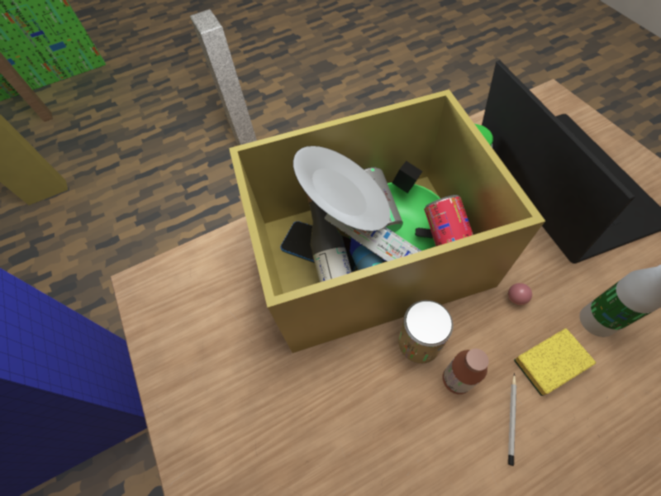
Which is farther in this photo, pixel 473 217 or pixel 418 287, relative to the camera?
pixel 473 217

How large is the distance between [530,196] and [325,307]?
0.506 metres

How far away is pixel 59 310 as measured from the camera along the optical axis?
1119 mm

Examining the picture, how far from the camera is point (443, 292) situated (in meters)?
0.663

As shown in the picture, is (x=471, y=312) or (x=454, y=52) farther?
(x=454, y=52)

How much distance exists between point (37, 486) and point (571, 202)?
5.967ft

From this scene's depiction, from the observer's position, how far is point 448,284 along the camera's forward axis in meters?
0.639

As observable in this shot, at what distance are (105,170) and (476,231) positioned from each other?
2045 mm

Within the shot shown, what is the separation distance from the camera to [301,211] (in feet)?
2.744

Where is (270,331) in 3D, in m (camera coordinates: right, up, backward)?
(-0.110, -0.153, -0.716)

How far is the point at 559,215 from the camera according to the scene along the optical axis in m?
0.719

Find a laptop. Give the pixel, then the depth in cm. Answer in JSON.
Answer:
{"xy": [565, 174], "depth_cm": 66.0}

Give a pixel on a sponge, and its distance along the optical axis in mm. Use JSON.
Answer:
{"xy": [554, 362], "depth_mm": 632}

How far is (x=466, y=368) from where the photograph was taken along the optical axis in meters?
0.553

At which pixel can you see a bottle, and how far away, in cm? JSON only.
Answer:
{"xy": [465, 370], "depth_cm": 55.5}

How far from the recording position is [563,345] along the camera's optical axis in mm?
645

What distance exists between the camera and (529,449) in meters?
0.594

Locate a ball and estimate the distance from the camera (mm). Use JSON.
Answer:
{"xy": [520, 293], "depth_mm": 682}

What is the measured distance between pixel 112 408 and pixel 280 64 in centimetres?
211.1

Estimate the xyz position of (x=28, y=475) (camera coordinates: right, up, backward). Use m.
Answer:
(-0.960, -0.724, -1.234)

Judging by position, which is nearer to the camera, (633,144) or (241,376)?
(241,376)
